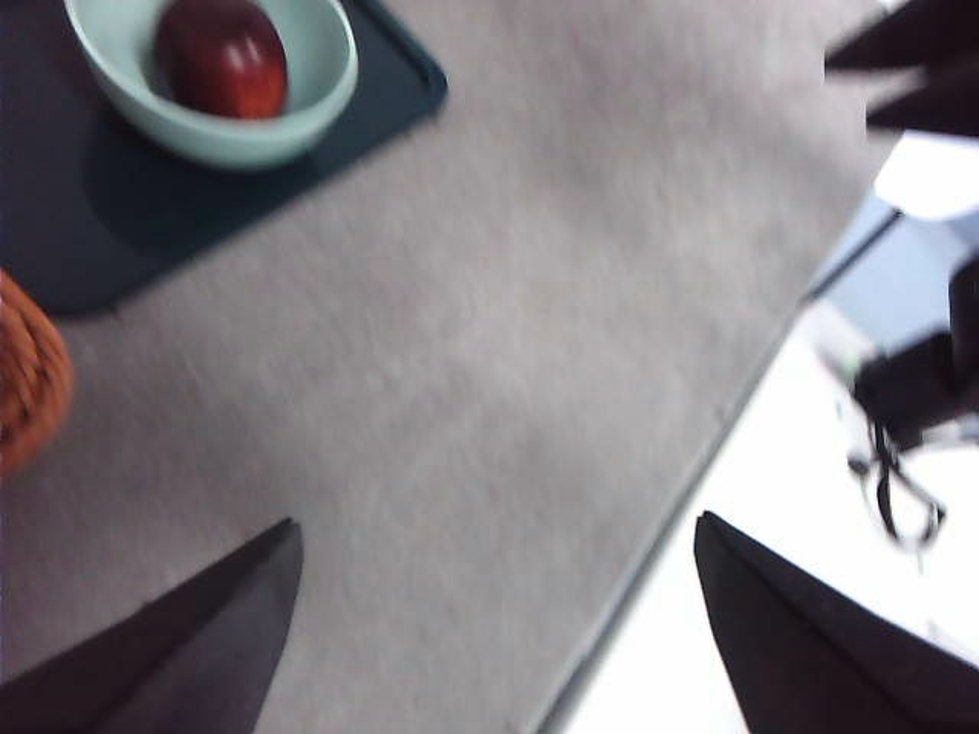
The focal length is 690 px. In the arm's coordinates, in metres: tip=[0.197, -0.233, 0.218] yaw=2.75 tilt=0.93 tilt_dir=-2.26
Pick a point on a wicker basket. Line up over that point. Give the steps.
Wicker basket: at (35, 366)
Where the gripper would land: (326, 668)
Offset right in the picture ≈ -0.114 m
Offset up in the picture ≈ 0.076 m
Picture right, in the arm's axes = (cos(yaw), sin(yaw)) = (cos(2.75), sin(2.75)) = (-0.924, 0.382)
Picture up, in the arm's axes = (-sin(yaw), cos(yaw)) = (-0.382, -0.924)
Move = offset right × picture right + offset up × picture up = -0.114 × (-0.924, 0.382) + 0.076 × (-0.382, -0.924) = (0.076, -0.114) m
New position = tip + move = (0.197, -0.233) + (0.076, -0.114) = (0.273, -0.347) m
Distance to move = √(0.076² + (-0.114)²) = 0.137 m
Lined up to begin with (within 0.02 m)? 0.137 ≥ 0.02, so no
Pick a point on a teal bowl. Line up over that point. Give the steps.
Teal bowl: at (113, 29)
Where the gripper would land: (326, 668)
Offset right in the picture ≈ -0.139 m
Offset up in the picture ≈ 0.264 m
Picture right, in the arm's axes = (cos(yaw), sin(yaw)) = (cos(2.75), sin(2.75)) = (-0.924, 0.382)
Picture up, in the arm's axes = (-sin(yaw), cos(yaw)) = (-0.382, -0.924)
Move = offset right × picture right + offset up × picture up = -0.139 × (-0.924, 0.382) + 0.264 × (-0.382, -0.924) = (0.028, -0.297) m
New position = tip + move = (0.197, -0.233) + (0.028, -0.297) = (0.225, -0.530) m
Distance to move = √(0.028² + (-0.297)²) = 0.298 m
Lined up to begin with (within 0.02 m)? 0.298 ≥ 0.02, so no
